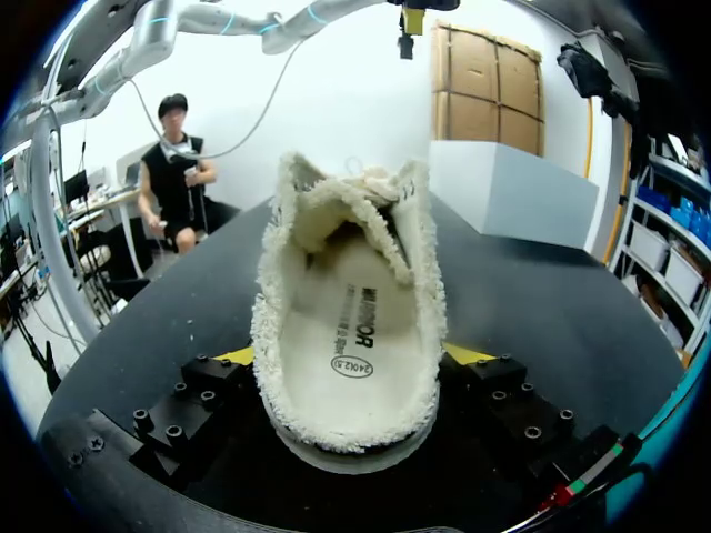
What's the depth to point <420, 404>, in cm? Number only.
6.3
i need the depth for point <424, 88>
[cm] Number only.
113.2
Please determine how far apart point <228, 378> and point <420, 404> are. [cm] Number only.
6.5
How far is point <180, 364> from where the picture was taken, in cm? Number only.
10.3
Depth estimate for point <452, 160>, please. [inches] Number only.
16.9
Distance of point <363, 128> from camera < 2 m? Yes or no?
Yes.
